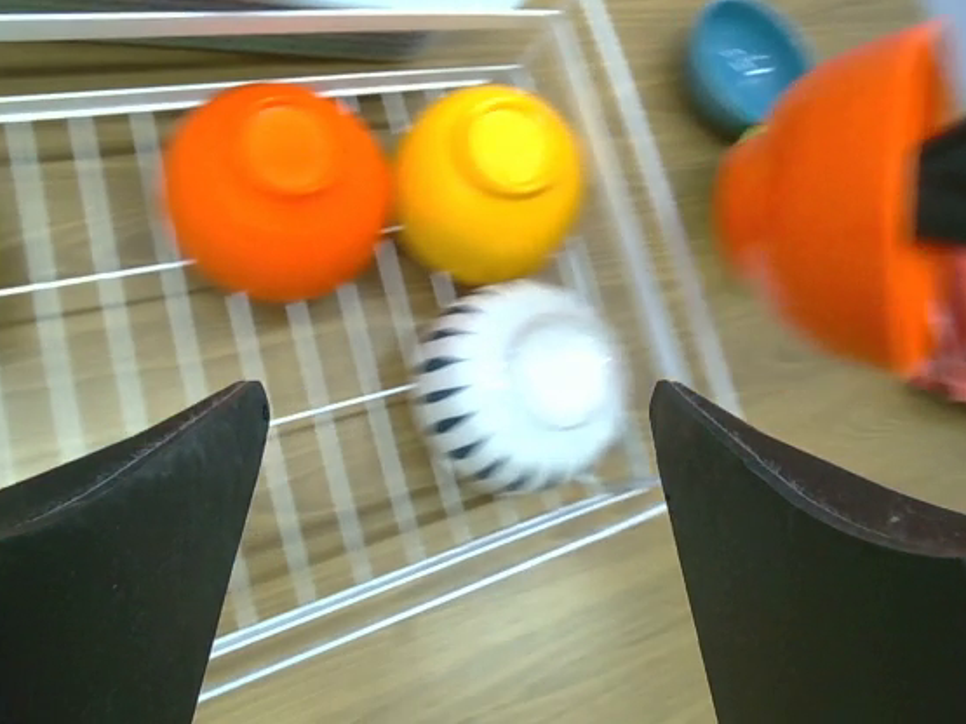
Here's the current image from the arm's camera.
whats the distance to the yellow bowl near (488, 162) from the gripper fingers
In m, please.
Around 0.201 m to the yellow bowl near (488, 162).

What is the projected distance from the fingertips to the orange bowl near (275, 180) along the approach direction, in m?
Roughly 0.150 m.

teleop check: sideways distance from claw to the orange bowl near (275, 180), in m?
0.084 m left.

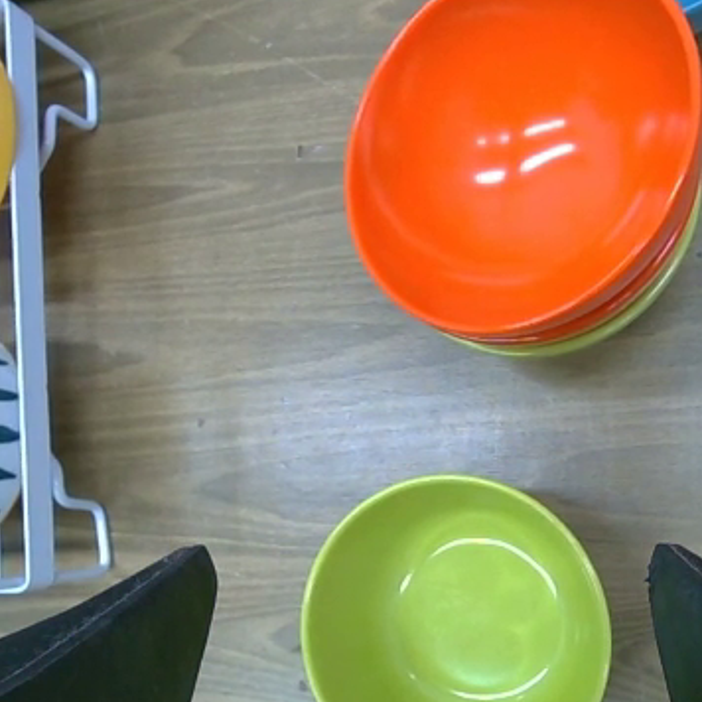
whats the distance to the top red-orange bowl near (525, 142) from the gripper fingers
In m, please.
Around 0.155 m to the top red-orange bowl near (525, 142).

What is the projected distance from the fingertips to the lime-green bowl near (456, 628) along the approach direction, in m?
Roughly 0.071 m.

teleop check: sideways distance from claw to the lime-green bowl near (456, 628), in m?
0.006 m right.

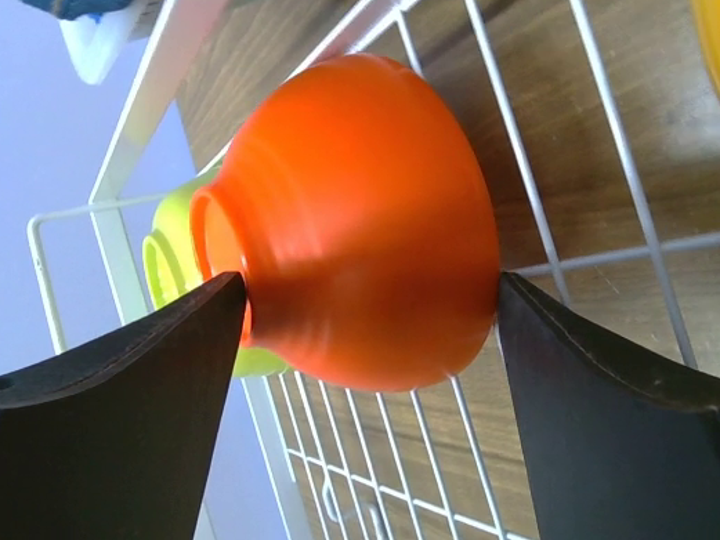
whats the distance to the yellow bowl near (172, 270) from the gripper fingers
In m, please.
Around 0.121 m to the yellow bowl near (172, 270).

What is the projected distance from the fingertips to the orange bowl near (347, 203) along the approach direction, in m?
Roughly 0.008 m.

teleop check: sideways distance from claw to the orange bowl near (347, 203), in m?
0.005 m left.

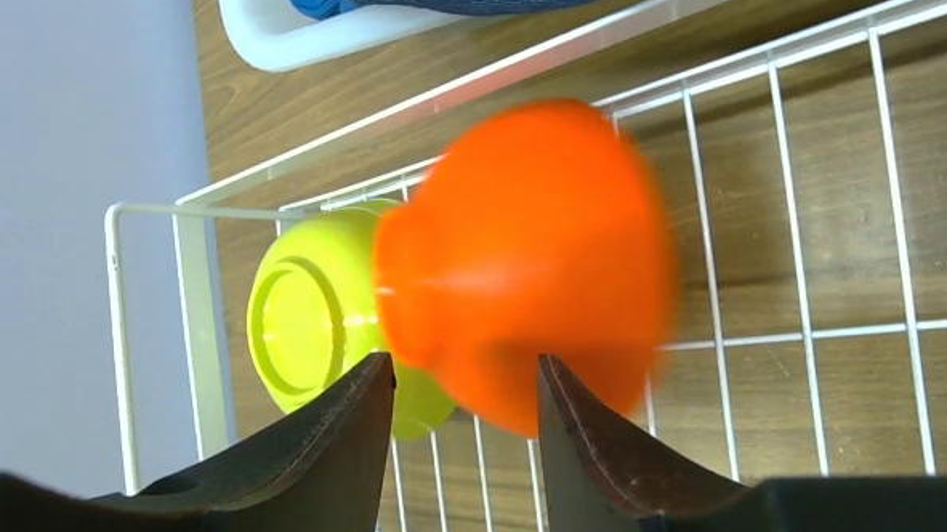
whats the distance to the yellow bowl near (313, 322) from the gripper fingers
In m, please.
Around 0.116 m to the yellow bowl near (313, 322).

